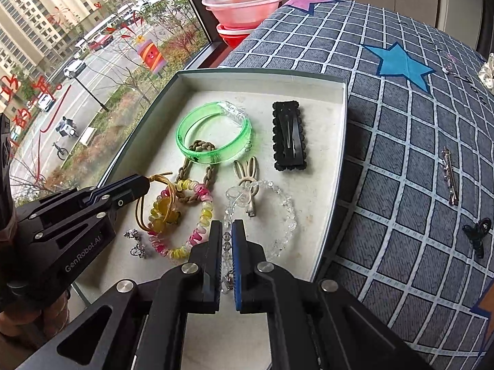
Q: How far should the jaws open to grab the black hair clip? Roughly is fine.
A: approximately 1 inch
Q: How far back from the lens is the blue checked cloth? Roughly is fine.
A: approximately 6 inches
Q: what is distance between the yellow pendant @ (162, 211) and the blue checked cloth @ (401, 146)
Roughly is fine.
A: approximately 9 inches
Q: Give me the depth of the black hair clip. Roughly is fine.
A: approximately 7 inches
